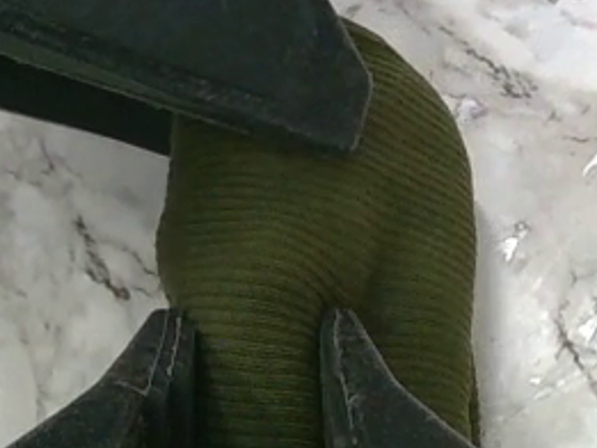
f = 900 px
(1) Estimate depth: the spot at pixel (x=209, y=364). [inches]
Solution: 5.1 in
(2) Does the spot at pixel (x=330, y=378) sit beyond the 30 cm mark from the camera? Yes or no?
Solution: No
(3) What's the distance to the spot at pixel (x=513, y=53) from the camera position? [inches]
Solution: 7.9 in
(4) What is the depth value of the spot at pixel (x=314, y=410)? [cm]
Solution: 12.8 cm
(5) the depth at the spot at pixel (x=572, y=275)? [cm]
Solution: 17.1 cm
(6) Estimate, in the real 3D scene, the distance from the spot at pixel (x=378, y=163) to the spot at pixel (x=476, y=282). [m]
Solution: 0.043 m
